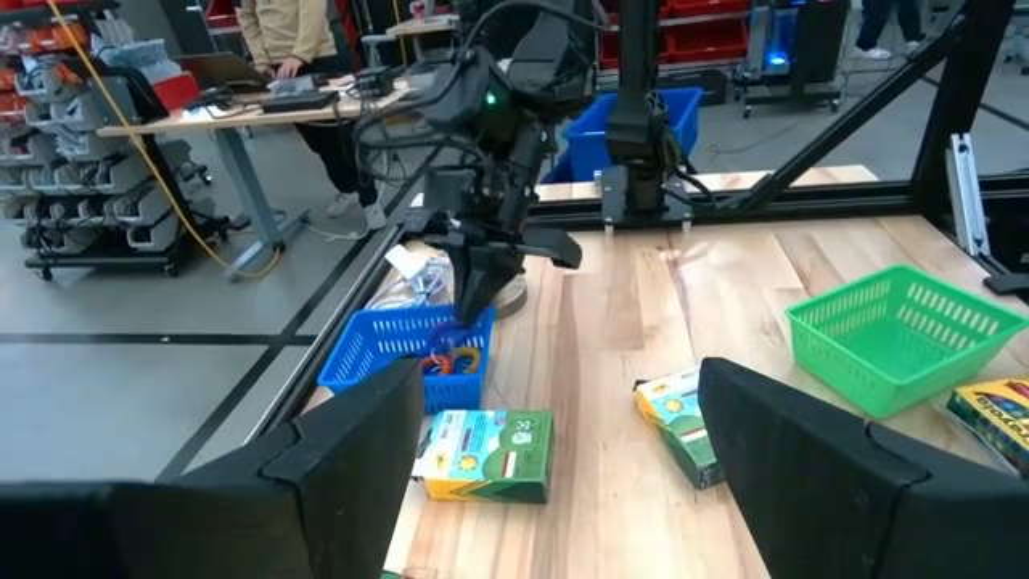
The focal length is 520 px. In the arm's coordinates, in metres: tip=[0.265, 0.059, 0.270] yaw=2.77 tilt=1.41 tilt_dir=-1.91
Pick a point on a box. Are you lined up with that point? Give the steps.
Box: at (484, 460)
Going straight down, the gripper lands: below the image
Error right in the image ≈ -0.079 m
Error up in the image ≈ 0.205 m
Image right, in the arm's axes = (cos(yaw), sin(yaw)) = (cos(2.77), sin(2.77)) = (-0.932, 0.363)
Image up, in the arm's axes = (-sin(yaw), cos(yaw)) = (-0.363, -0.932)
Move = error right × image right + error up × image up = -0.079 × (-0.932, 0.363) + 0.205 × (-0.363, -0.932) = (-0.001, -0.220) m
Target = tip + move = (0.265, 0.059) + (-0.001, -0.220) = (0.264, -0.161) m
Length of the move = √((-0.001)² + (-0.220)²) = 0.220 m
Lined up (within 0.02 m)? 0.220 ≥ 0.02, so no
